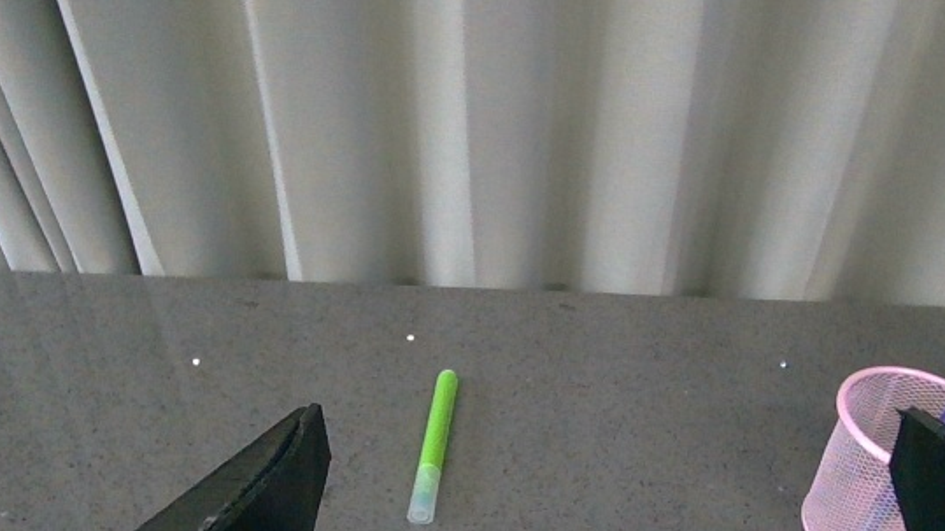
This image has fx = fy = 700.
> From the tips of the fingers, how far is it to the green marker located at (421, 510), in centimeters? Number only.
35
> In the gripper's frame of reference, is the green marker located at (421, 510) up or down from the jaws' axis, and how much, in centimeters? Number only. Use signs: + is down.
26
